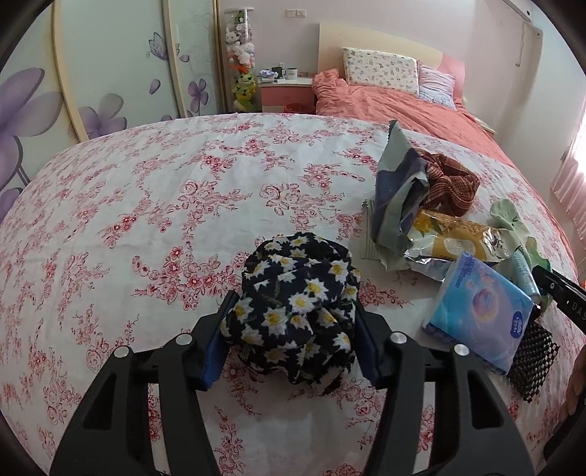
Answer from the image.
[request] Please tell me whether the point at <410, 207> or the point at <207, 282> is farther from the camera.
[reply] point at <207, 282>
[request] I'd like the distance from the camera to the point at <185, 88>. Answer in centimetres.
[reply] 114.2
[request] How far does the point at <283, 83> lie from the point of view of this shot in centimetres?
[reply] 147.0
[request] What's the camera's distance to the point at <308, 103> in centimetres?
[reply] 157.2
[request] Which is closest to the camera between the point at <334, 67> and the point at <399, 324>?
[reply] point at <399, 324>
[request] Tell me how far it is between the point at <334, 67> and the point at <308, 103>. Answer in centimetres.
[reply] 46.2
